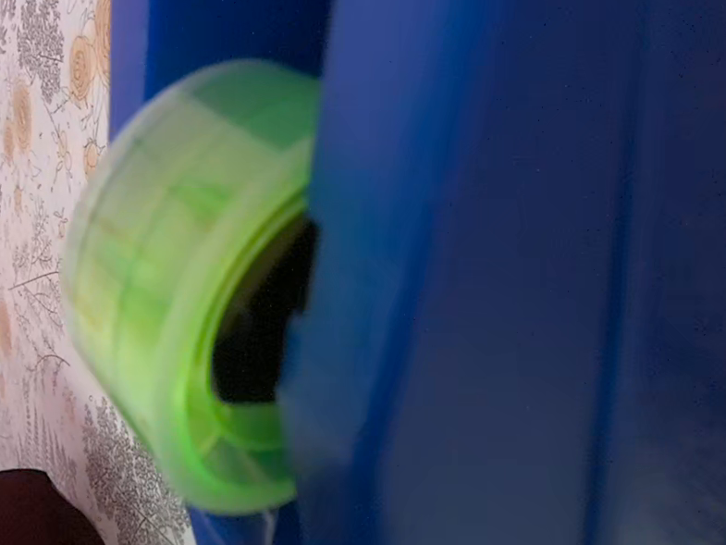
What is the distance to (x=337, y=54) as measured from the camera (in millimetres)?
48

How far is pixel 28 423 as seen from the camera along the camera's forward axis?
38.7 cm

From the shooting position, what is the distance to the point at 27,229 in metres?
0.35

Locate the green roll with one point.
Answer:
[186, 291]

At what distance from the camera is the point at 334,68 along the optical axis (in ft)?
0.16

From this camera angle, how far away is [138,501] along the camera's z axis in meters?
0.25

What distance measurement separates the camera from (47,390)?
1.127 ft

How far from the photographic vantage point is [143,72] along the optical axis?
0.216 ft
